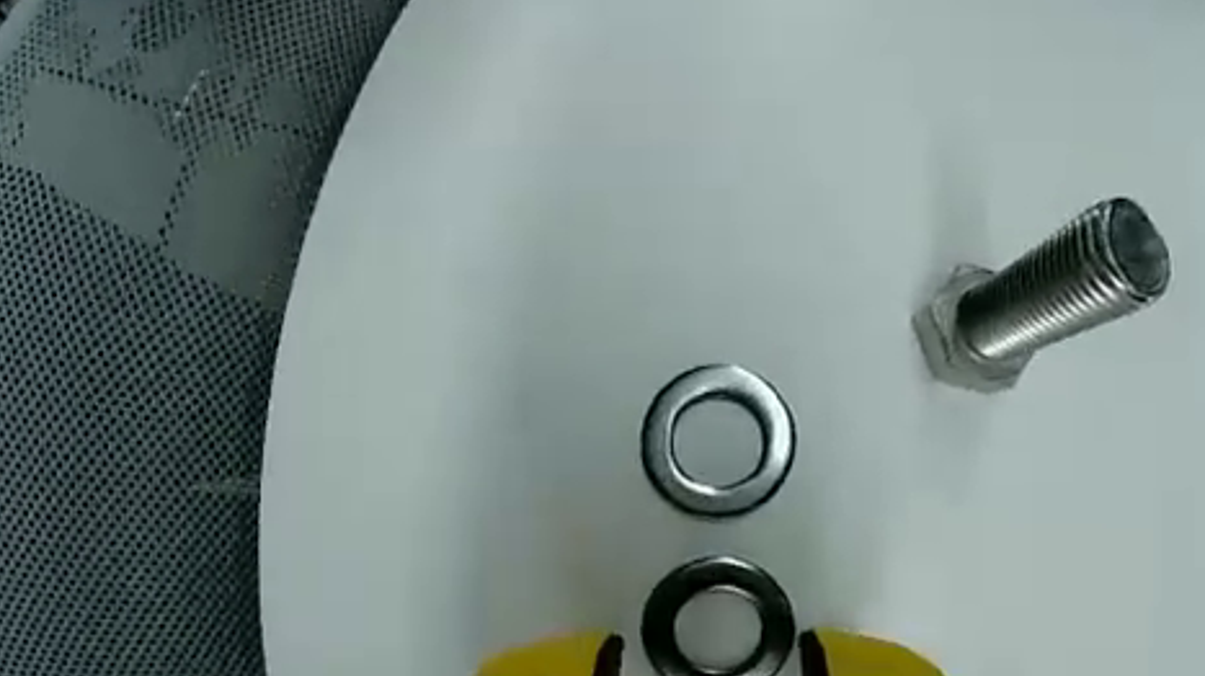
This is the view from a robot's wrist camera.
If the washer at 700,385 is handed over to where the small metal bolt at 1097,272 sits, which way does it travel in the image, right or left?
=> right
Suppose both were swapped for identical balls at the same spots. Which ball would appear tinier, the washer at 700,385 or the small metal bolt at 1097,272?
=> the washer
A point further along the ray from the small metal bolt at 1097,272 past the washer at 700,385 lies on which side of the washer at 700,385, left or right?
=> left
